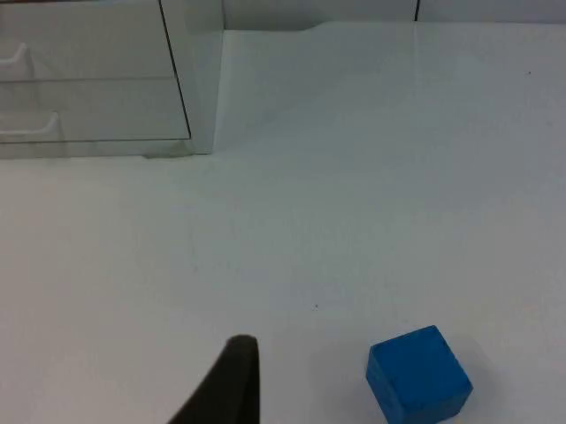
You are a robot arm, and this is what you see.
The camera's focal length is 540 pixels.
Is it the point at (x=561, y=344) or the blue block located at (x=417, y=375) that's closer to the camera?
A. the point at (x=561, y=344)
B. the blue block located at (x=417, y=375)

B.

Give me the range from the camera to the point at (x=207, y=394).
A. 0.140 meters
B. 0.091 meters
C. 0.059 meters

B.

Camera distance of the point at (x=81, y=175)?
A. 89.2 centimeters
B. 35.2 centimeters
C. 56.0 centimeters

C.

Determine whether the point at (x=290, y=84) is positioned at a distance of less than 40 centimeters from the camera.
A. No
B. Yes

A.

